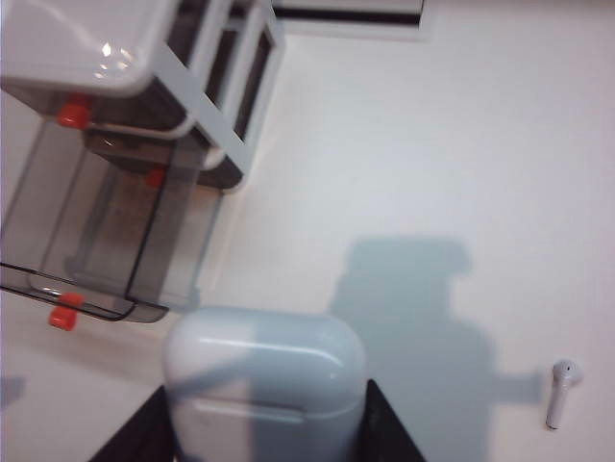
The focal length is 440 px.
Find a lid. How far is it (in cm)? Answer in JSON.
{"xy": [261, 351], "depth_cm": 8.3}
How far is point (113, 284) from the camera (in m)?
0.385
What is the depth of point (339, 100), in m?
0.387
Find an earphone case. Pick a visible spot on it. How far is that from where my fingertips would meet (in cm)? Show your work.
Where the fingertips would meet: pixel (272, 400), depth ≈ 9.6 cm
Earphone case: pixel (261, 386), depth ≈ 8.2 cm
Ahead = object depth − fingertip depth = 8.2 − 9.6 = -1.4 cm
Right of the fingertips ≈ -0.1 cm
Down from the fingertips ≈ -0.8 cm
Distance = √(ahead² + right² + down²) = √((-1.4)² + (-0.1)² + (-0.8)²) = 1.6 cm
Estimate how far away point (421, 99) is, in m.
0.370
